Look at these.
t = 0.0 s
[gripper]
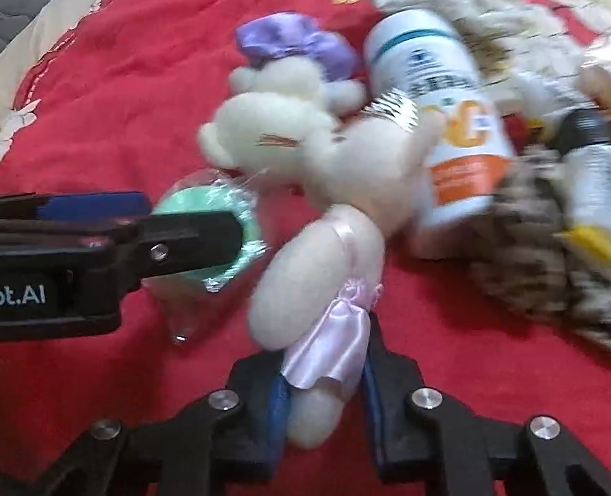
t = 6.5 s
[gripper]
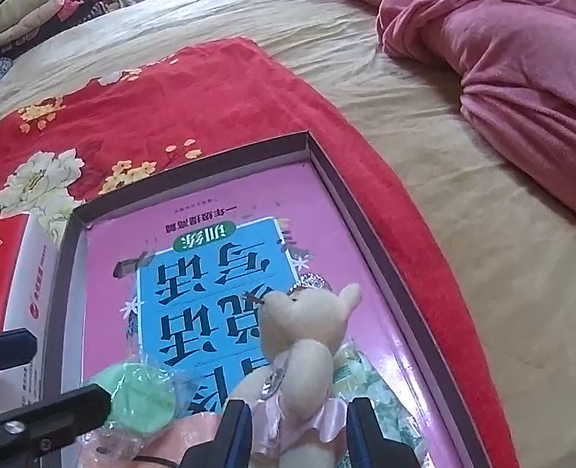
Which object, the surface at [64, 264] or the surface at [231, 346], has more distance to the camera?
the surface at [64, 264]
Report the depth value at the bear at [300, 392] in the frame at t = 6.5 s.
0.135 m
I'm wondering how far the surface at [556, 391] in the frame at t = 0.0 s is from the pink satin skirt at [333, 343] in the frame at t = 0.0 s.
0.080 m
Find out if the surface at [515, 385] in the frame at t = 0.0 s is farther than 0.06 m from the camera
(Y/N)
Y
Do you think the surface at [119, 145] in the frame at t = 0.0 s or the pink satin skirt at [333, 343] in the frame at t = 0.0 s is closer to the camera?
the pink satin skirt at [333, 343] in the frame at t = 0.0 s
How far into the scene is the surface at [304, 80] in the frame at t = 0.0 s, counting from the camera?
0.161 m
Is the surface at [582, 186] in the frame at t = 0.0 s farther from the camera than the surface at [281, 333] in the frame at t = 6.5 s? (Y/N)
N
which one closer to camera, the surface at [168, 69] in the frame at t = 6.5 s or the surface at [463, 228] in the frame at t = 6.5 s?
the surface at [463, 228] in the frame at t = 6.5 s
